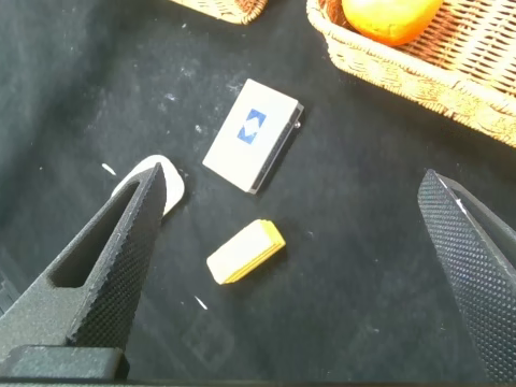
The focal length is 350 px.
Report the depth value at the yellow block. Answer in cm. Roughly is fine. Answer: 31cm
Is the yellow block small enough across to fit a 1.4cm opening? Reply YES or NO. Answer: NO
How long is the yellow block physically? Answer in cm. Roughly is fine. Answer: 7cm
